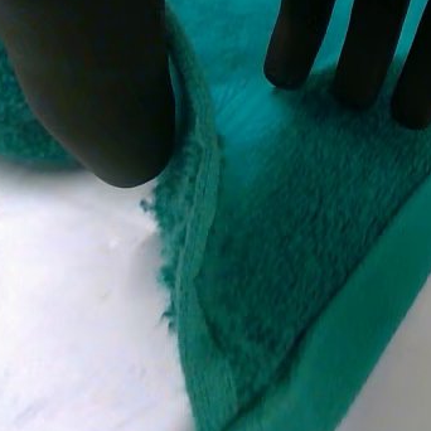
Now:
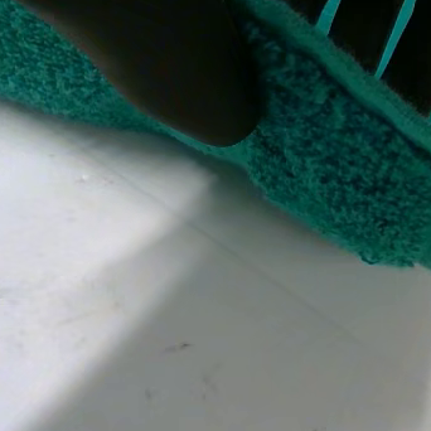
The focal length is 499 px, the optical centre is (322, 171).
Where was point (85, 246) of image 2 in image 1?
[126, 328]
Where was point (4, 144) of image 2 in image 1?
[16, 226]
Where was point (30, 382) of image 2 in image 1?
out of view
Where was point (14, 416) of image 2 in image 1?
out of view
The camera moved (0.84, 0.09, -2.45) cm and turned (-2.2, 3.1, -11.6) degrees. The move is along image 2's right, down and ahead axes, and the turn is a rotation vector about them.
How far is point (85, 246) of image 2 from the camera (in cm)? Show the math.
Match in image 1: (126, 328)
Lens distortion: small
Without the rotation = (126, 328) rotated by (2.2, -3.1, 11.6) degrees = (70, 265)
Shift in y = 265 - 246 = 19 px
Pixels from centre = 265 - 171 = 94 px
Depth = (focal length * move down - pixels from centre * move ahead) / shift = (499 * 0.09 - 94 * (-2.45)) / 19 = (44.91 - (-230.3)) / 19 = 275.21 / 19 = 14.5 cm
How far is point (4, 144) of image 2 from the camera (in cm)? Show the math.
Match in image 1: (16, 226)
Lens distortion: small
Without the rotation = (16, 226) rotated by (2.2, -3.1, 11.6) degrees = (-25, 141)
Shift in x = -25 - 4 = -29 px
Pixels from centre = -25 - 322 = -347 px
Depth = (focal length * move right - pixels from centre * move ahead) / shift = (499 * 0.84 - (-347) * (-2.45)) / (-29) = (419.16 - 850.15) / (-29) = -430.99 / (-29) = 14.9 cm
